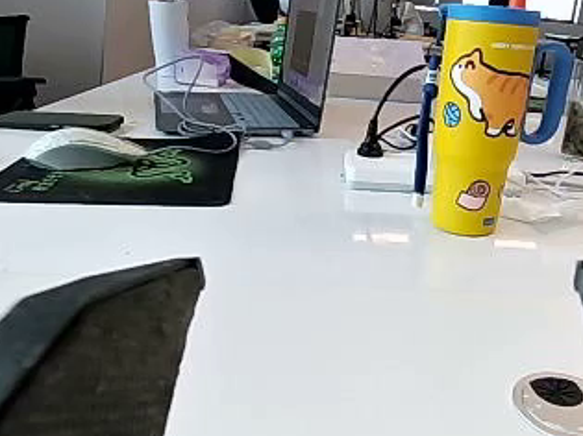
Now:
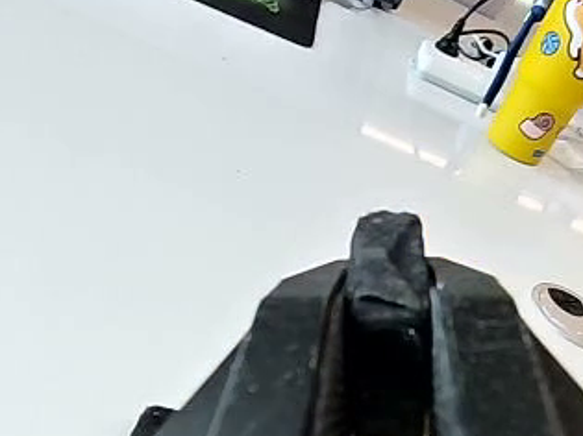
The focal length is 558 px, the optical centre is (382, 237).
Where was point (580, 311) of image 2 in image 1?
[577, 397]
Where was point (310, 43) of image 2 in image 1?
[227, 199]
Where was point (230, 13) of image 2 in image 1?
[141, 203]
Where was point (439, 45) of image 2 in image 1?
[361, 151]
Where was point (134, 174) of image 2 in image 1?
out of view
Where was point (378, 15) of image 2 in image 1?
[300, 144]
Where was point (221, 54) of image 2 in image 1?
[124, 249]
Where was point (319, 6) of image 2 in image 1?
[236, 159]
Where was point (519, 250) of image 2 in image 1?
[488, 342]
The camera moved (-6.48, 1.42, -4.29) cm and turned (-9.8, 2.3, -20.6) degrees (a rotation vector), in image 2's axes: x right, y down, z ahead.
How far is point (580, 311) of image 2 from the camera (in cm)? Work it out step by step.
In image 1: (577, 397)
Lens distortion: small
Corrected for the turn = (577, 397) rotated by (9.8, -2.3, 20.6) degrees = (497, 349)
Parallax in x = 497 - 580 = -83 px
Pixels from centre = 497 - 382 = 115 px
Depth = (focal length * move right - pixels from centre * move ahead) / parallax = (558 * (-6.48) - 115 * (-4.29)) / (-83) = (-3615.84 - (-493.35)) / (-83) = -3122.49 / (-83) = 37.6 cm
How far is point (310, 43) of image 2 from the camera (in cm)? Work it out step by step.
In image 1: (227, 199)
Lens distortion: small
Corrected for the turn = (227, 199) rotated by (9.8, -2.3, 20.6) degrees = (239, 43)
Parallax in x = 239 - 310 = -71 px
Pixels from centre = 239 - 382 = -143 px
Depth = (focal length * move right - pixels from centre * move ahead) / parallax = (558 * (-6.48) - (-143) * (-4.29)) / (-71) = (-3615.84 - 613.47) / (-71) = -4229.31 / (-71) = 59.6 cm
